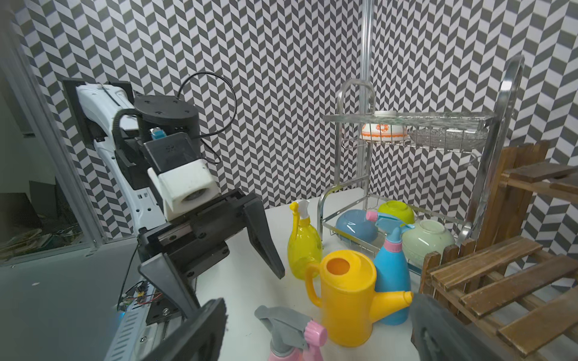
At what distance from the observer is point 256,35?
65.8cm

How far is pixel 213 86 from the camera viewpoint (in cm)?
65.8

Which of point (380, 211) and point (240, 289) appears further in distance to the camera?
point (380, 211)

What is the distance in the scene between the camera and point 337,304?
0.313 meters

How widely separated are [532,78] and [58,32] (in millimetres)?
1079

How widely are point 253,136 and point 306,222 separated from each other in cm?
42.8

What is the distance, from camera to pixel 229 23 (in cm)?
62.1

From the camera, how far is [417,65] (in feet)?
2.028

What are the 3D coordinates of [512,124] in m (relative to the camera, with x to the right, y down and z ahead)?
(0.486, -0.128, 0.453)

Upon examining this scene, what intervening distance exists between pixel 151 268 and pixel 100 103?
12.04 inches

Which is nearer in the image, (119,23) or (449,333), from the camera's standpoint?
(449,333)

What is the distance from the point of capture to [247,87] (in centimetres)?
69.7

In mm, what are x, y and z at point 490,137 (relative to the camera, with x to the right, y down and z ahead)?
(315, -73, 328)

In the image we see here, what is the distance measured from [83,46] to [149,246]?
65.7cm

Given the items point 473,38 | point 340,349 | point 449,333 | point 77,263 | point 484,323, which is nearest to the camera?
point 449,333

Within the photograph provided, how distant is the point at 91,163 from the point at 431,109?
3.378 ft

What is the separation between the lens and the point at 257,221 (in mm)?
220

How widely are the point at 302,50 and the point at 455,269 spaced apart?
0.745m

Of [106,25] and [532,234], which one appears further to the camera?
[106,25]

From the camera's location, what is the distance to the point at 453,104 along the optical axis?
1.800 feet

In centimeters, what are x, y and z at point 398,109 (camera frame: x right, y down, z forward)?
(35.6, -24.7, 70.9)

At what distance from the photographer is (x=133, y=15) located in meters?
0.537

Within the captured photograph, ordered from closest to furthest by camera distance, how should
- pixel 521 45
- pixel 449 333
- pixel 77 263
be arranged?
pixel 449 333
pixel 521 45
pixel 77 263
